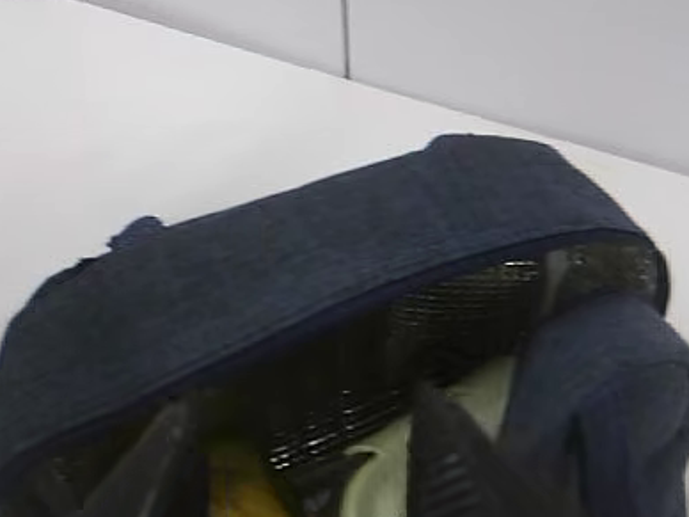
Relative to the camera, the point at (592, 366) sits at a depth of 26 centimeters.
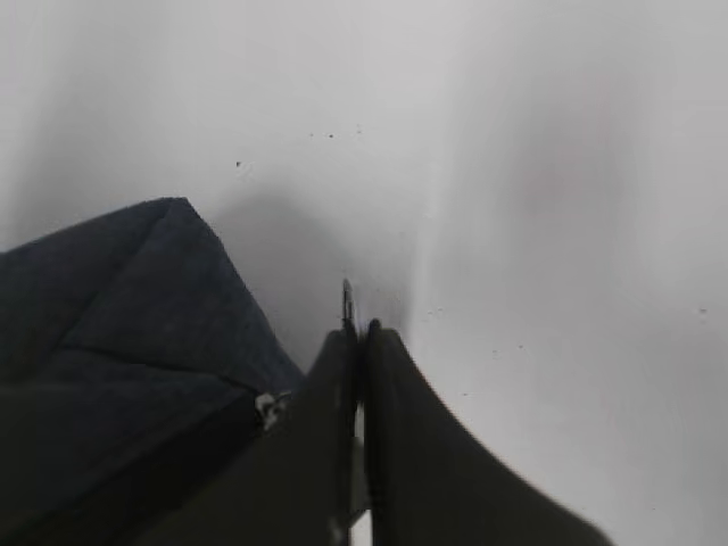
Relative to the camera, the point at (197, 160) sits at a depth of 30 centimeters.
